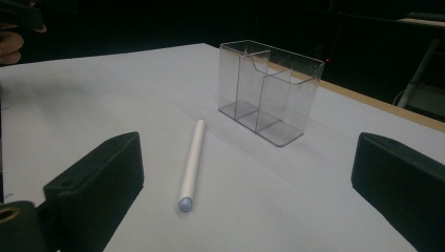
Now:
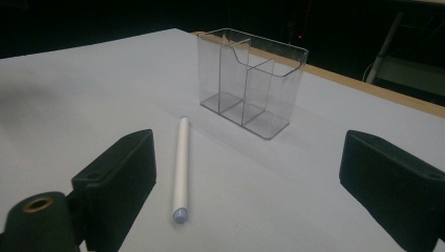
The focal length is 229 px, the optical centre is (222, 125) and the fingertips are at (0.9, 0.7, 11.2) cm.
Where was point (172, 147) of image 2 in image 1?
[186, 145]
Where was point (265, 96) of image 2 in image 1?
[279, 105]
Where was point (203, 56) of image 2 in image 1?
[223, 63]
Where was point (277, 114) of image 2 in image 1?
[290, 124]
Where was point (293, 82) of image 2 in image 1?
[308, 92]
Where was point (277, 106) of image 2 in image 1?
[291, 116]
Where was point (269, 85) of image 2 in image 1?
[284, 93]
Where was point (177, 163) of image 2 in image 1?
[189, 158]
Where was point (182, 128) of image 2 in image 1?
[197, 129]
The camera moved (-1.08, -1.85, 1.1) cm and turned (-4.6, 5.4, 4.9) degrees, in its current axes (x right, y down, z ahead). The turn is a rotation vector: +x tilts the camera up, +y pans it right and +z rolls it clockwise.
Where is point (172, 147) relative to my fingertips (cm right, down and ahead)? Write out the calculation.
Match in image 1: (186, 145)
Lens distortion: small
With the camera's turn undone = (186, 145) rotated by (4.6, -5.4, -4.9) degrees = (165, 131)
Shift in y = 131 - 147 = -16 px
Pixels from centre = 131 - 125 = 6 px
Depth = (focal length * move down - pixels from centre * move ahead) / shift = (229 * (-1.85) - 6 * 1.1) / (-16) = (-423.65 - 6.6) / (-16) = -430.25 / (-16) = 26.9 cm
Right of the camera = (x - centre x) * depth / focal length = (172 - 222) * 26.9 / 229 = -5.9 cm
Down from the camera = (y - centre y) * depth / focal length = (147 - 125) * 26.9 / 229 = 2.6 cm
Offset = (right, down, depth) - fingertips = (-5.9, 2.6, 26.9) - (0.9, 0.7, 11.2) = (-6.8, 1.9, 15.7) cm
If I closed now, would that point be between the fingertips? no
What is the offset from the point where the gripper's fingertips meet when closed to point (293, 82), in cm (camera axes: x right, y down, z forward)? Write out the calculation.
Match in image 1: (308, 92)
Lens distortion: small
With the camera's turn undone = (308, 92) rotated by (4.6, -5.4, -4.9) degrees = (281, 68)
Shift in y = 68 - 82 = -14 px
Pixels from centre = 68 - 125 = -57 px
Depth = (focal length * move down - pixels from centre * move ahead) / shift = (229 * (-1.85) - (-57) * 1.1) / (-14) = (-423.65 - (-62.7)) / (-14) = -360.95 / (-14) = 25.8 cm
Right of the camera = (x - centre x) * depth / focal length = (293 - 222) * 25.8 / 229 = 8.0 cm
Down from the camera = (y - centre y) * depth / focal length = (82 - 125) * 25.8 / 229 = -4.8 cm
Offset = (right, down, depth) - fingertips = (8.0, -4.8, 25.8) - (0.9, 0.7, 11.2) = (7.1, -5.5, 14.6) cm
If I closed now, would that point be between the fingertips? no
